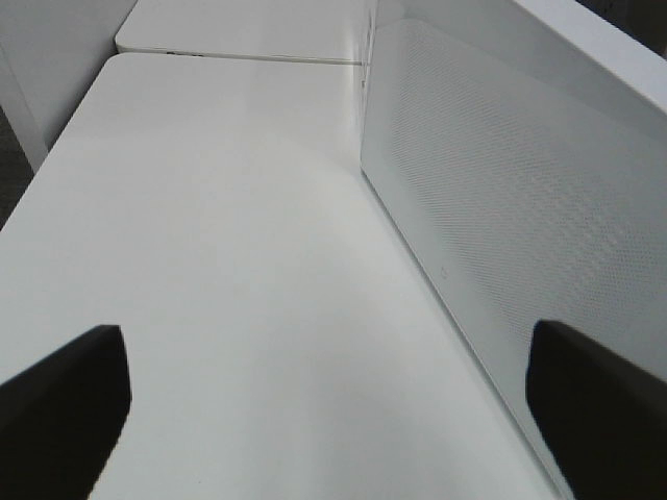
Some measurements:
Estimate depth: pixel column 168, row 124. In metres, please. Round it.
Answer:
0.60 metres.
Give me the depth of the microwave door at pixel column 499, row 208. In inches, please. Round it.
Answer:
13 inches.
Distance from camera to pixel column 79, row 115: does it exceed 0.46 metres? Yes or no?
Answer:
Yes.
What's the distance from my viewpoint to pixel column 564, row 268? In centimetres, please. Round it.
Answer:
28 centimetres.
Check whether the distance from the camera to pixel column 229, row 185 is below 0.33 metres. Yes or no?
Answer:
No.
